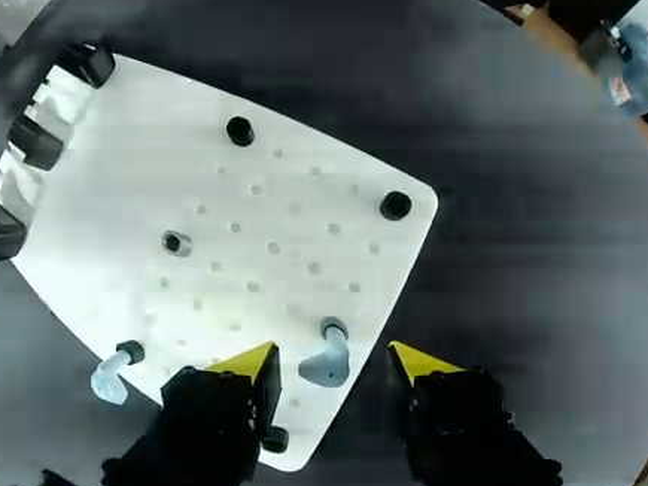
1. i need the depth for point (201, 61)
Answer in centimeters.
15.9cm
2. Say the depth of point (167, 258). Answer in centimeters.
13.9cm
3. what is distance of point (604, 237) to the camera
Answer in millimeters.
152mm
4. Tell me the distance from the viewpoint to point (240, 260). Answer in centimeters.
14.0cm
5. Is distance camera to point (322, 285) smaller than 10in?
yes
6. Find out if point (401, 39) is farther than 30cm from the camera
no
